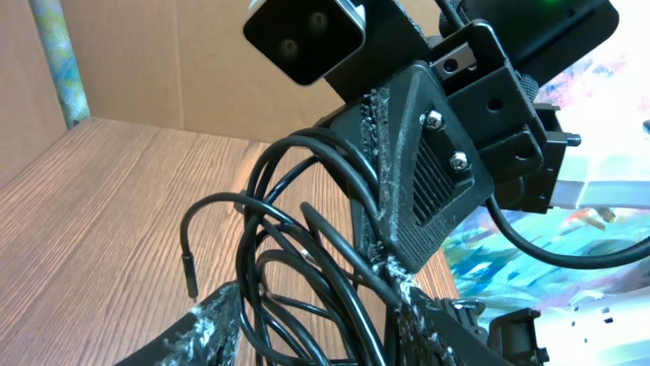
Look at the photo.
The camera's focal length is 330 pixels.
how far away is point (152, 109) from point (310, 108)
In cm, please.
36.0 cm.
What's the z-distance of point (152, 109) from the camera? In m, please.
0.751 m.
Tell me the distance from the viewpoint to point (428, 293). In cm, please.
56.5 cm.
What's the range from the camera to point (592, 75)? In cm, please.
73.7 cm.
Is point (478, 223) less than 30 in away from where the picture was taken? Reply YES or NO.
NO.
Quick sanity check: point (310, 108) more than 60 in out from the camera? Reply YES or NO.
NO.
